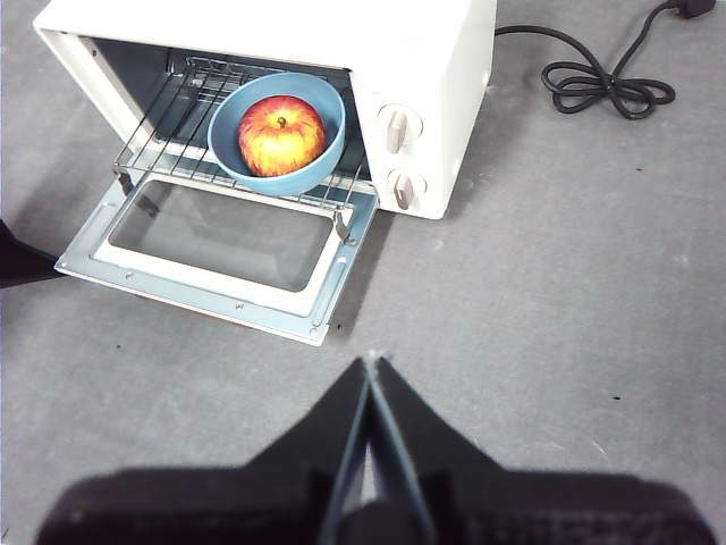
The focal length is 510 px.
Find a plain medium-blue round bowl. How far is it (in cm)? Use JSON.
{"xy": [309, 87], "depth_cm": 44.8}
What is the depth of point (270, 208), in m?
0.57
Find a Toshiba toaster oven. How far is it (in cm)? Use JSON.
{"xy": [177, 233], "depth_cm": 56.7}
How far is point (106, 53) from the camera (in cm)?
46.2
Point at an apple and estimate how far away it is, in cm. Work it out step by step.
Pixel: (280, 127)
Edge pixels: (241, 151), (318, 117)
Span in the image = √((318 − 241)² + (151 − 117)²) = 84 px
Real span ≈ 7.0 cm
Depth = focal length × real span ÷ span in the image = 510 × 7.0 ÷ 84 = 42.5 cm
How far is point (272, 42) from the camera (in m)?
0.38
